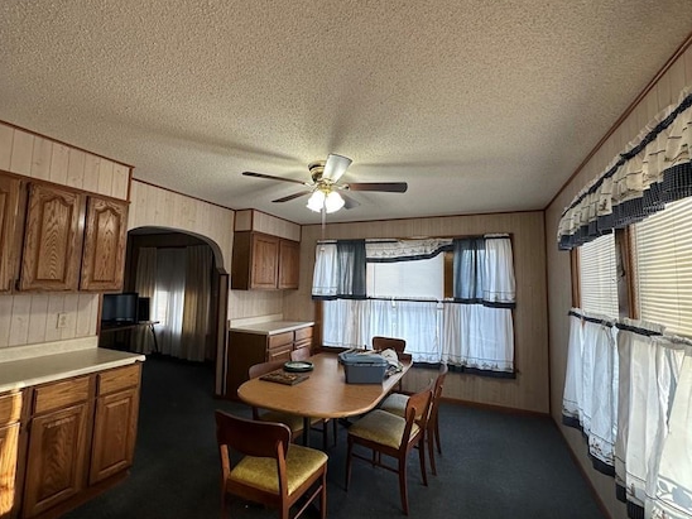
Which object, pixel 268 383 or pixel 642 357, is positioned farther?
pixel 268 383

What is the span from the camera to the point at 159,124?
6.61 ft

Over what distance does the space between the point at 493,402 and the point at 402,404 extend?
181cm

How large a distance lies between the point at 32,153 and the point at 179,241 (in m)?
4.30

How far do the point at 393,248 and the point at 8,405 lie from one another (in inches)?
154

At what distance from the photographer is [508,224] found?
417 cm

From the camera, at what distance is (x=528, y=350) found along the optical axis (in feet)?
13.1

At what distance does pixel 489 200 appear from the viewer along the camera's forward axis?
3616 millimetres

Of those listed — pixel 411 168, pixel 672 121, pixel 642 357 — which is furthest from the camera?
pixel 411 168

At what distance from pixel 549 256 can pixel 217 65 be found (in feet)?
12.5

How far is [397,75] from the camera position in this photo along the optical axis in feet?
4.95

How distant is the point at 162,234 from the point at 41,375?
201 inches

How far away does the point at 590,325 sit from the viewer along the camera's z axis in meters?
2.26

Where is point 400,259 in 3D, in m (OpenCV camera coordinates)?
(0.75, 0.00, 4.59)

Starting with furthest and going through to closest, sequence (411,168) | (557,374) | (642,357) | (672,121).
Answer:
1. (557,374)
2. (411,168)
3. (642,357)
4. (672,121)

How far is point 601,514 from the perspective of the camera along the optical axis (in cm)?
226

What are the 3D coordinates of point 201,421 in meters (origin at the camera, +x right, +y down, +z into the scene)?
(-1.55, 1.73, 3.53)

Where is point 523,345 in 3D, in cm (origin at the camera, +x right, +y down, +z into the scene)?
(212, 103, 403)

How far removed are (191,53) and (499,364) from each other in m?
4.22

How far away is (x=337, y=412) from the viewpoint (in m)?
1.96

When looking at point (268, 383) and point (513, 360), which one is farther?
point (513, 360)

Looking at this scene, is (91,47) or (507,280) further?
(507,280)

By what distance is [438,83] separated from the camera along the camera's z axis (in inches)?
62.1
